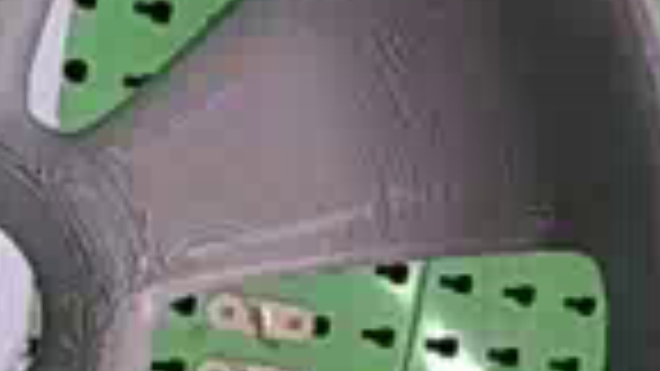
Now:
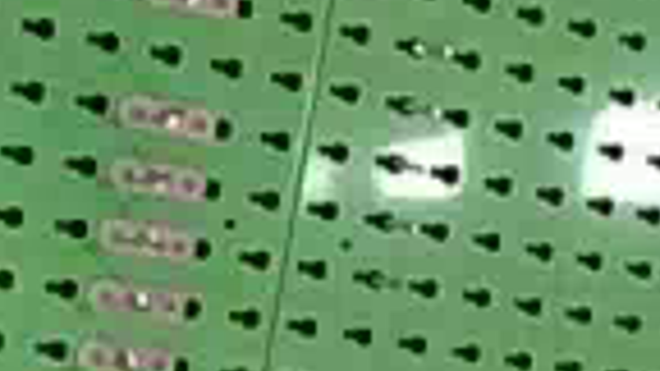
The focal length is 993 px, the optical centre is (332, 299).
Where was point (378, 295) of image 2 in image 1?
hidden
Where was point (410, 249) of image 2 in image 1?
hidden
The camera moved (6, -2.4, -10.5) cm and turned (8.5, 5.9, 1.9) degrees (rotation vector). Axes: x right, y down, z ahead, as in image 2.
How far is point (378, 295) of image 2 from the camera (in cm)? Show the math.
In image 1: hidden, so can't triangulate
Depth ≈ 85.1 cm
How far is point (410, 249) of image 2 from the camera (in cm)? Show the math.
In image 1: hidden, so can't triangulate
Depth ≈ 85.4 cm
